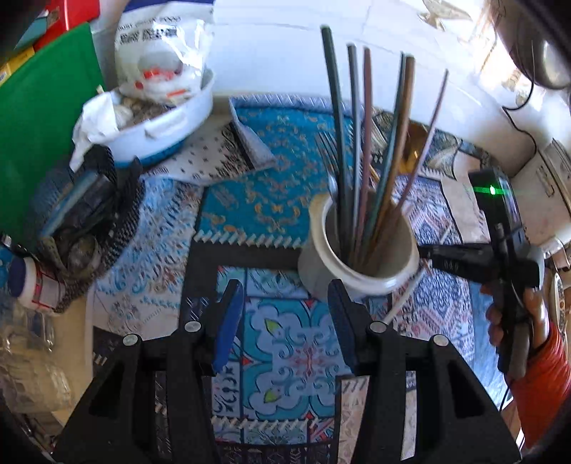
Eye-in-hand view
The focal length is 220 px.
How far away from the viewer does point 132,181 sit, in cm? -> 19.3 centimeters
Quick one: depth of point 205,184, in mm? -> 263 millimeters
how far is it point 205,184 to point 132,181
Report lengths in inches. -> 3.8 inches
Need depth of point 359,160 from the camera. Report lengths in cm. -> 15.3 centimeters
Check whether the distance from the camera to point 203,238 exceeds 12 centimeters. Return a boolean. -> true
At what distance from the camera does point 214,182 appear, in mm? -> 267 millimeters
